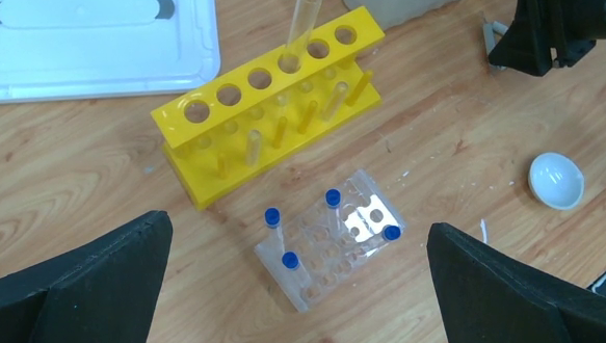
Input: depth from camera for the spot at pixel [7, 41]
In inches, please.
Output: 18.3 inches
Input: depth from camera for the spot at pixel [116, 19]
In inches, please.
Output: 19.3 inches
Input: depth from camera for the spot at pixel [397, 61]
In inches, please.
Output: 21.0 inches
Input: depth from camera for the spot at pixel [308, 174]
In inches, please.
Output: 18.9 inches
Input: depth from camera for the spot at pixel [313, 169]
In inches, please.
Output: 18.9 inches
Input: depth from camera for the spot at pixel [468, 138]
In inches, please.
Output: 20.4 inches
